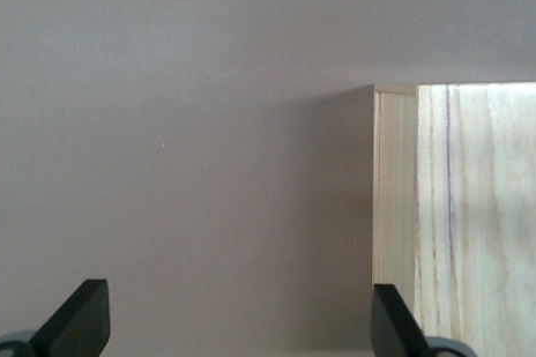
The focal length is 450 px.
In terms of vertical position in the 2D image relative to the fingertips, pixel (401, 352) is further down.
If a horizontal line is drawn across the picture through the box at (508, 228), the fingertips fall below it.
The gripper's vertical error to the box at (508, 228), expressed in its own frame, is 51 millimetres down.
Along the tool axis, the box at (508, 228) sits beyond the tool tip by 281 millimetres.
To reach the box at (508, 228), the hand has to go right.
